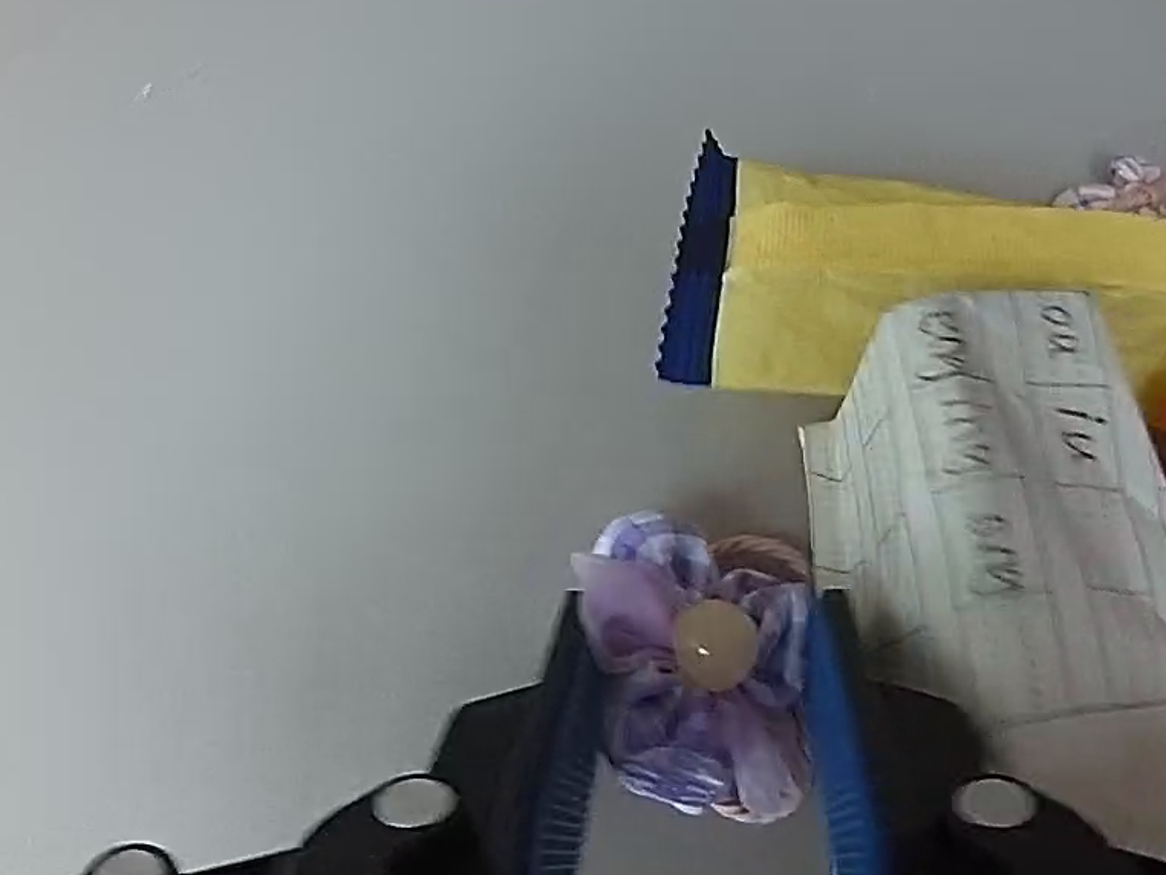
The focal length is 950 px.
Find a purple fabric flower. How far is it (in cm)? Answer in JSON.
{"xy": [693, 748], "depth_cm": 11.0}
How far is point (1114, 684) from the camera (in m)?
0.10
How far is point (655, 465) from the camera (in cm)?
14.6
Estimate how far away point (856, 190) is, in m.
0.16
